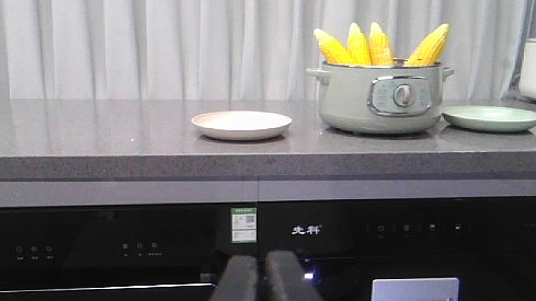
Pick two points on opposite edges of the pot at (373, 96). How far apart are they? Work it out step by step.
Actual size: about 22.9 cm
Edges: (319, 96), (441, 96)
Size in pixels = 441 - 319 = 122 px
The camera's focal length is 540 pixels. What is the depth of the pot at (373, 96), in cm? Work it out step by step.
Depth = focal length * actual size / size in pixels = 540 * 22.9 / 122 = 101.4 cm
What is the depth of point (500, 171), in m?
0.95
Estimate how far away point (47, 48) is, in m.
1.47
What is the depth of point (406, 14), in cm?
150.5
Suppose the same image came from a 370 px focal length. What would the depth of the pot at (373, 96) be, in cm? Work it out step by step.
Depth = focal length * actual size / size in pixels = 370 * 22.9 / 122 = 69.5 cm
